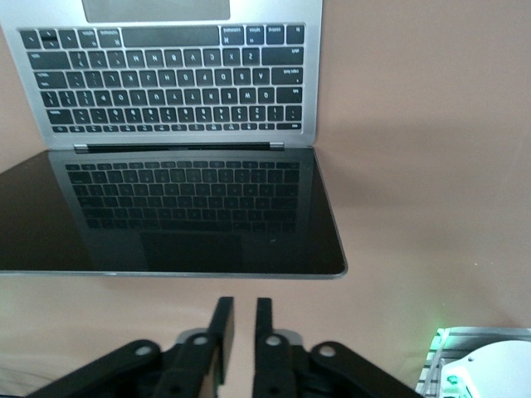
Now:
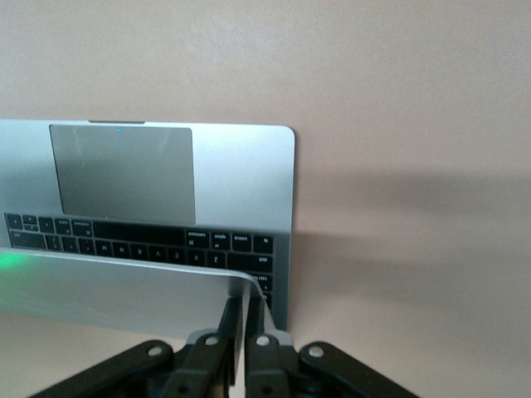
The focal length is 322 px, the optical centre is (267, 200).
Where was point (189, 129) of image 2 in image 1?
out of view
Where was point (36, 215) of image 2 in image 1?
[54, 27]
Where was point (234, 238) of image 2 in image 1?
[268, 30]
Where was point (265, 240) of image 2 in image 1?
[298, 29]
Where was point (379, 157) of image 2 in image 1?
out of view
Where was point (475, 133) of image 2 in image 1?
out of view
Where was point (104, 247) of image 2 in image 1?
[135, 58]
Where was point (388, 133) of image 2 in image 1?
out of view
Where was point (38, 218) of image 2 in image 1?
[58, 31]
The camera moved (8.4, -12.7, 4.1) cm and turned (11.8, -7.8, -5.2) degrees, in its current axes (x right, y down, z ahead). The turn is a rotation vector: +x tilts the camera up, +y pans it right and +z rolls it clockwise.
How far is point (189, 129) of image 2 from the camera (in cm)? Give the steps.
In image 1: out of view, so can't triangulate
Depth by eye ≈ 26.4 cm
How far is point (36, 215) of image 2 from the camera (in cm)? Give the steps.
In image 1: (54, 27)
Lens distortion: small
Without the rotation = (54, 27) rotated by (-11.8, 7.8, 5.2) degrees = (137, 100)
Shift in y = 100 - 215 = -115 px
Pixels from centre = 100 - 200 = -100 px
Depth = (focal length * move down - pixels from centre * move ahead) / shift = (322 * (-12.7) - (-100) * 4.1) / (-115) = (-4089.4 - (-410)) / (-115) = -3679.4 / (-115) = 32.0 cm
